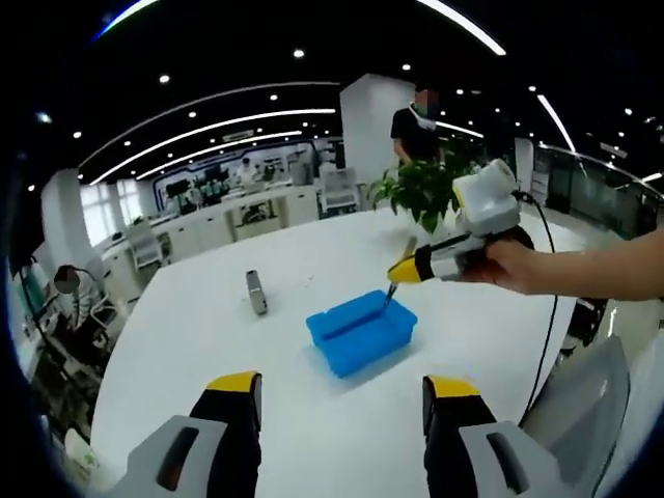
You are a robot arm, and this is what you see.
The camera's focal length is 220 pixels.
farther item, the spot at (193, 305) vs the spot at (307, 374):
spot at (193, 305)
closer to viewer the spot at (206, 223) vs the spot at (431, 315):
spot at (431, 315)
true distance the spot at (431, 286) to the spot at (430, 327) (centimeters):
15
